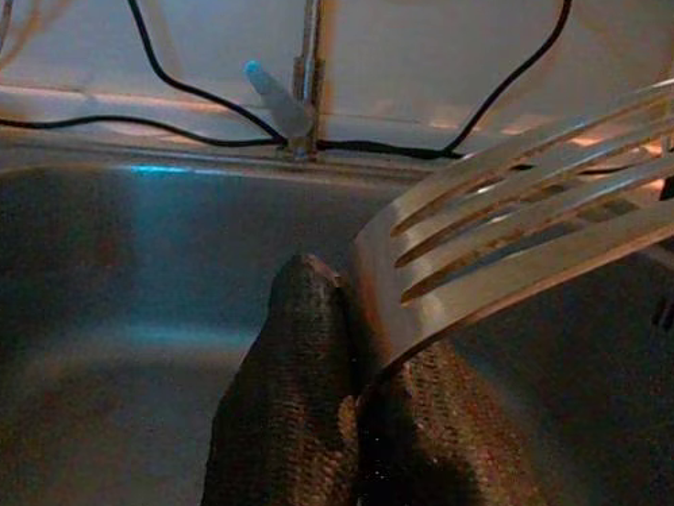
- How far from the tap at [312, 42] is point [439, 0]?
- 13.5 centimeters.
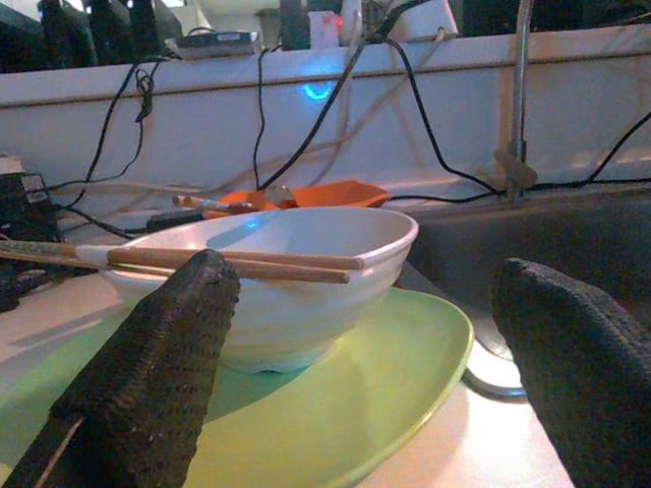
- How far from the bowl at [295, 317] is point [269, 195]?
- 33.6 centimeters.
